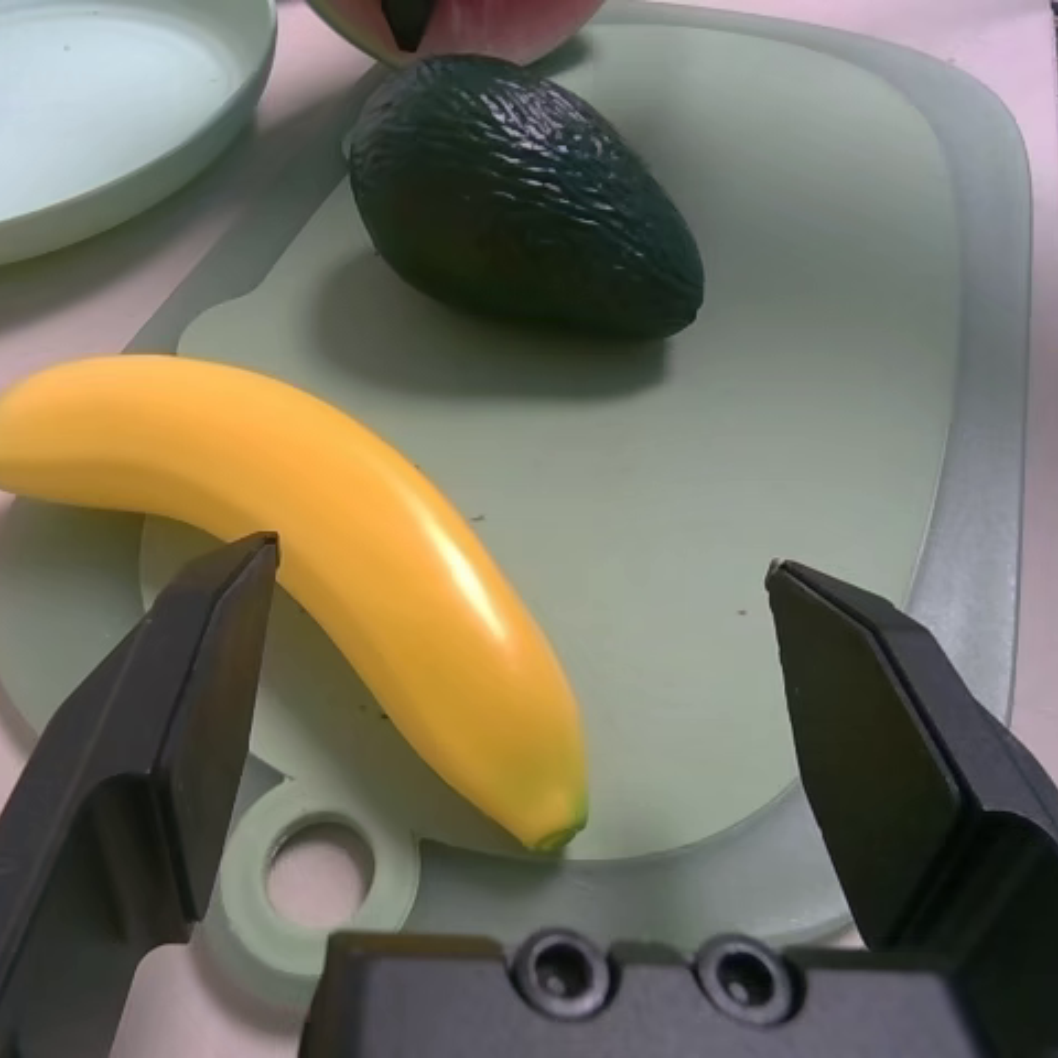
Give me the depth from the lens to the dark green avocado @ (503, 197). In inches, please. 8.1 inches.
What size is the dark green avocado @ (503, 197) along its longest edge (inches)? That's around 3.3 inches.
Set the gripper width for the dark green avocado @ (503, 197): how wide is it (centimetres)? Somewhere near 5.8 centimetres.
